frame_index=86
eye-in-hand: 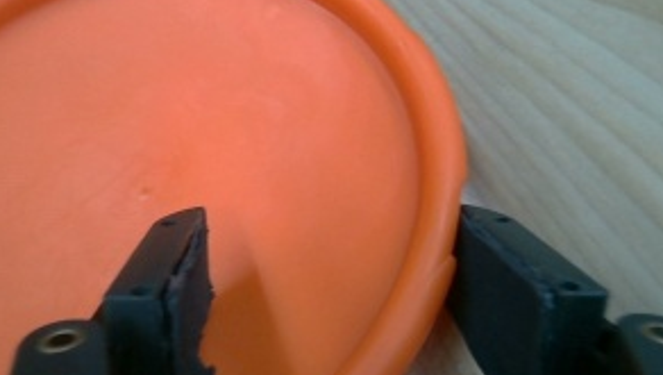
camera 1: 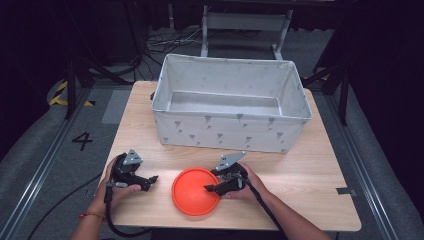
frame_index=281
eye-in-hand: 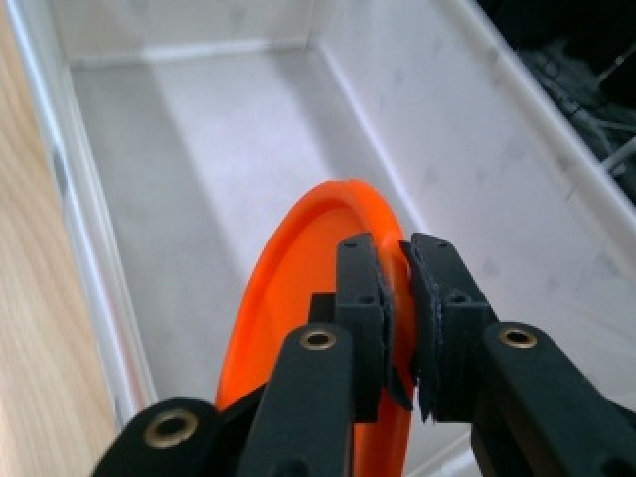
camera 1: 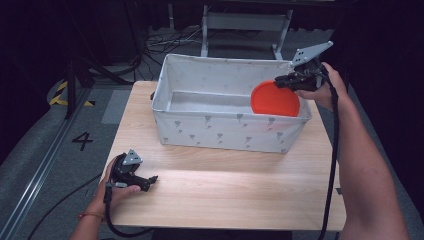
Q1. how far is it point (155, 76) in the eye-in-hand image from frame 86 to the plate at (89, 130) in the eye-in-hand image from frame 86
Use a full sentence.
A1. From point (155, 76) in the eye-in-hand image from frame 86 to the plate at (89, 130) in the eye-in-hand image from frame 86 it is 2.4 centimetres.

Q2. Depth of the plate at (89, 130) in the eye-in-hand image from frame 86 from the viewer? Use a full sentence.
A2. Seen from the camera, the plate at (89, 130) in the eye-in-hand image from frame 86 lies at a depth of 12.7 centimetres.

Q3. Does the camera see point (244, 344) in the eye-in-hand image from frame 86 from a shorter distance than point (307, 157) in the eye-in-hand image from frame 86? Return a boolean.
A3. true

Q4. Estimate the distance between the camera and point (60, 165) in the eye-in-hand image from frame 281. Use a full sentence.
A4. The picture puts point (60, 165) in the eye-in-hand image from frame 281 at a depth of 17.0 centimetres.

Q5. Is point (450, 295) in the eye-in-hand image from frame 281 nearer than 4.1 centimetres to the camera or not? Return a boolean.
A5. false

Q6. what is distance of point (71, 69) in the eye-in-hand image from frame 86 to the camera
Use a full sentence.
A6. Point (71, 69) in the eye-in-hand image from frame 86 is at a depth of 14.0 centimetres.

